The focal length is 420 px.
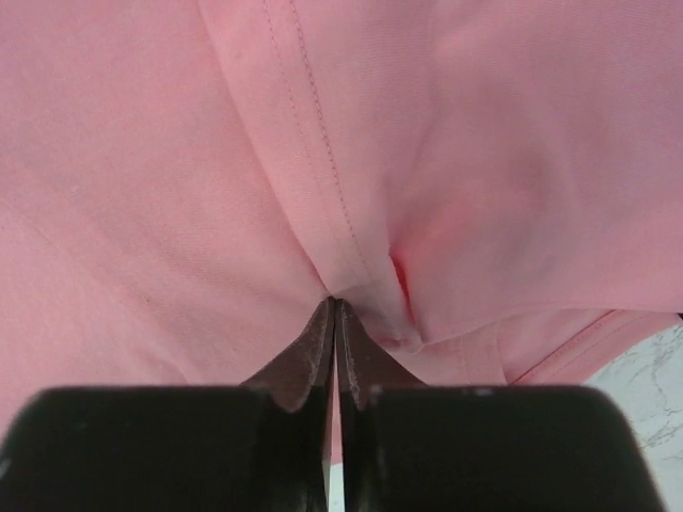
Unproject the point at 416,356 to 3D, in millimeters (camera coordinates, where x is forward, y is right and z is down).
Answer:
(162, 30, 39)

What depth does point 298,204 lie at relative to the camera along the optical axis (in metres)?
0.129

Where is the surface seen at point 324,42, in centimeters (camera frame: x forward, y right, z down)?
(10.9, -0.4, -5.6)

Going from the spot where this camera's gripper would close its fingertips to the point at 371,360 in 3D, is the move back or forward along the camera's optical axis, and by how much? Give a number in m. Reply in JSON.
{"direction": "back", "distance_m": 0.056}

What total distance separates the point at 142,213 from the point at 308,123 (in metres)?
0.060

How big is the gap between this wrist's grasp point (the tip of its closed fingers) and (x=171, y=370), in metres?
0.067

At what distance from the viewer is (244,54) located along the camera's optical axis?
111mm

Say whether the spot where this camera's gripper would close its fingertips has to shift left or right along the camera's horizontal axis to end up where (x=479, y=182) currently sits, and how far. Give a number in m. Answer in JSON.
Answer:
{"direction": "right", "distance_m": 0.047}

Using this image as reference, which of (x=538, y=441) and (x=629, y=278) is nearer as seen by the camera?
(x=538, y=441)

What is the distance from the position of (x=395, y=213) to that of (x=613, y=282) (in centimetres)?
9.3

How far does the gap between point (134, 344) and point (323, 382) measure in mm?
99

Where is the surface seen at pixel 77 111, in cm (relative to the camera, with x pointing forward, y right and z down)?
(11.6, -7.4, -4.1)

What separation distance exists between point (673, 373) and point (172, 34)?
24.6 centimetres

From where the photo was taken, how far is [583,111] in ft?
0.432

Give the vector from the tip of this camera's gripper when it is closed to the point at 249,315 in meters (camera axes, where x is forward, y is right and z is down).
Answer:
(0.003, -0.031, 0.001)

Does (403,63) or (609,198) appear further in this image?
(609,198)

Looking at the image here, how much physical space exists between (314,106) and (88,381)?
0.433 feet

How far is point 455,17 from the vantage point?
0.115 metres

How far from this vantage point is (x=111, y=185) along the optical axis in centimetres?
12.6

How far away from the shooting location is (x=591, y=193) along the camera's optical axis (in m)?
0.143

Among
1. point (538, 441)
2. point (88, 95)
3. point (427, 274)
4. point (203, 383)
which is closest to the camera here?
point (538, 441)

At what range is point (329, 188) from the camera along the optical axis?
0.409ft

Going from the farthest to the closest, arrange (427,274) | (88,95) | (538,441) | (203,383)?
1. (203,383)
2. (427,274)
3. (88,95)
4. (538,441)

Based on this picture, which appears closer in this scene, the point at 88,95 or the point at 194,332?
the point at 88,95

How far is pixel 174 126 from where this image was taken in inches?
4.75

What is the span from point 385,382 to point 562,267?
10.5 centimetres

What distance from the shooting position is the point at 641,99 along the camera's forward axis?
132mm
